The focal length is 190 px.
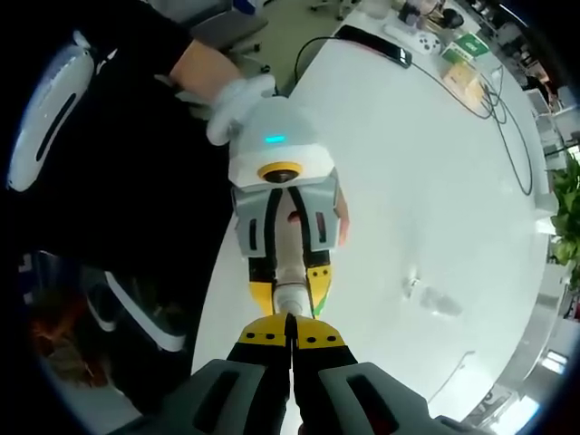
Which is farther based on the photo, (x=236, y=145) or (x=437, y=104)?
(x=437, y=104)

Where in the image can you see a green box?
(467, 42)

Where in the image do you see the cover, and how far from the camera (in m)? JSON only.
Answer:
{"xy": [437, 301], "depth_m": 0.174}

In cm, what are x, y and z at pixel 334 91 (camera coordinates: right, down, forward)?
(5.6, -20.4, 24.2)

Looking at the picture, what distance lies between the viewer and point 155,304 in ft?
0.88

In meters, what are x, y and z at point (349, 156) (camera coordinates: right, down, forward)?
(0.069, -0.092, 0.241)

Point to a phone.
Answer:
[376,43]

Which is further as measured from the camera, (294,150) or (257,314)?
(257,314)

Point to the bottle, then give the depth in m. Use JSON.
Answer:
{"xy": [292, 237], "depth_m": 0.237}

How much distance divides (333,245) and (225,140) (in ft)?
0.39

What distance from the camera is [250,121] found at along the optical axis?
0.10 m

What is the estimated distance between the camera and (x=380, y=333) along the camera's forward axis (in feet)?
0.79

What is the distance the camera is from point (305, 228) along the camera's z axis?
0.16 metres

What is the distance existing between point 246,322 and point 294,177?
211 millimetres

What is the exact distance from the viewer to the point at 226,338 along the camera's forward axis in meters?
0.23

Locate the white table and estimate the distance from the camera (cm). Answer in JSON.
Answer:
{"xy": [408, 181], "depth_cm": 24.5}

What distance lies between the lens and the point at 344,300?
23.9cm

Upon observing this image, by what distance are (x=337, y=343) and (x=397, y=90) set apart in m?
0.38

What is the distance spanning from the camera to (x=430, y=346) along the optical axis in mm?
244

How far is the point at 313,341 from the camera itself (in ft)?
0.27

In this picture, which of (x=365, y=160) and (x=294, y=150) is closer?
(x=294, y=150)
